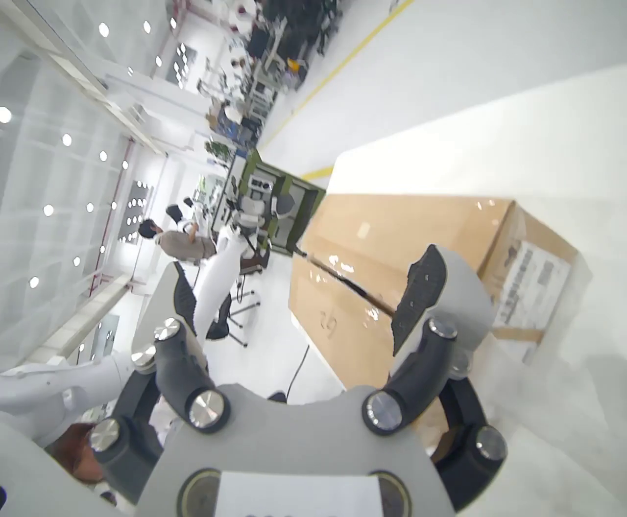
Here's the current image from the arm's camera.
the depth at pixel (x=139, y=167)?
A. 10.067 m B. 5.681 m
B. 5.681 m

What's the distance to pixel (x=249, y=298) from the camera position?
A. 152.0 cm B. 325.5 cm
B. 325.5 cm

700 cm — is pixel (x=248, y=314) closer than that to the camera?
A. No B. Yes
B. Yes

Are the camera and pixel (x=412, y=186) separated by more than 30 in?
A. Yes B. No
B. No

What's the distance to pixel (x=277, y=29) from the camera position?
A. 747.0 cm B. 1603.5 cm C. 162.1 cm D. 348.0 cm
D. 348.0 cm

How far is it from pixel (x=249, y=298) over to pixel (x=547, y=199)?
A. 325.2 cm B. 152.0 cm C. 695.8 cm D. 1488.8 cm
A. 325.2 cm

